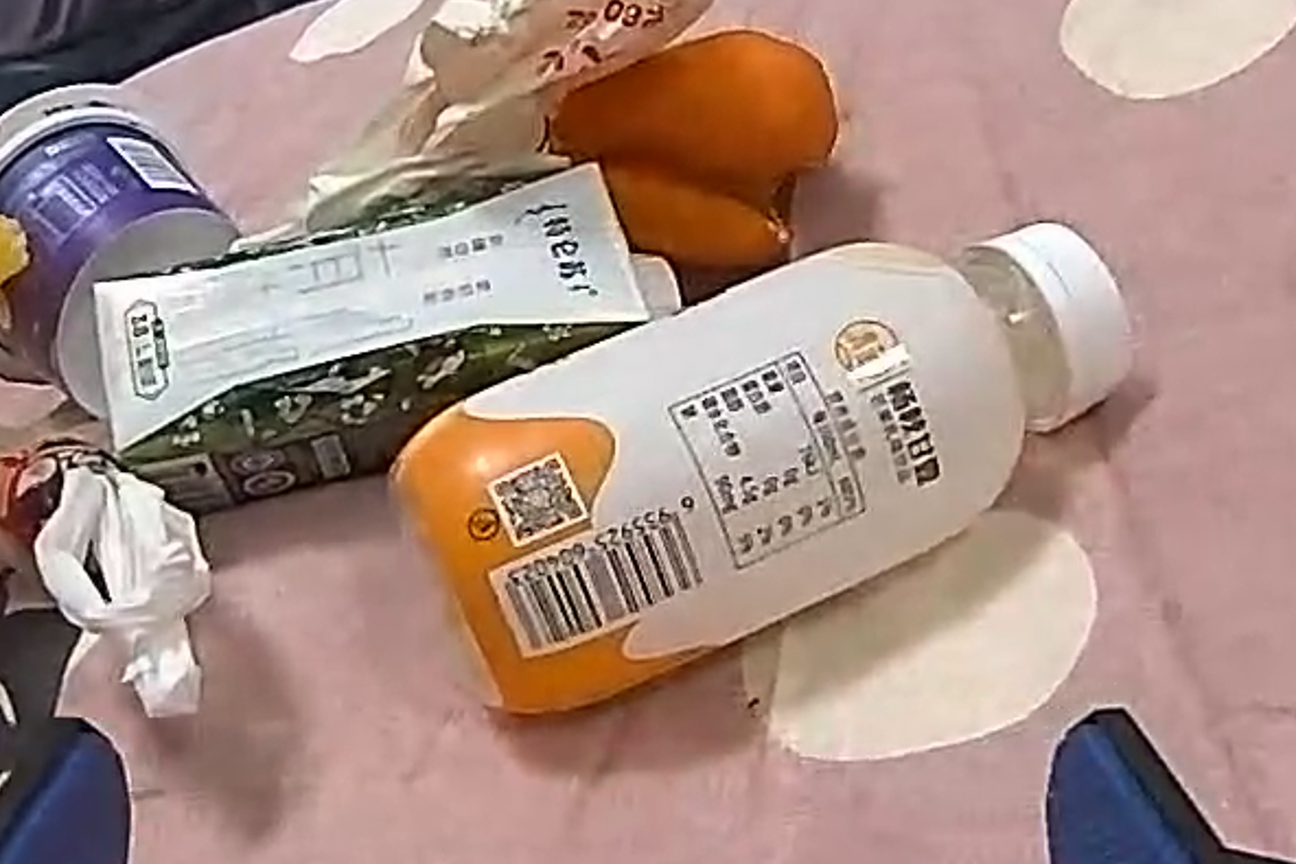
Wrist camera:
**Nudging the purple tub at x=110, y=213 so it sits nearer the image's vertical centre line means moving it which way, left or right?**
right

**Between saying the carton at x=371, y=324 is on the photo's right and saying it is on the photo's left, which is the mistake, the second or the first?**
the first

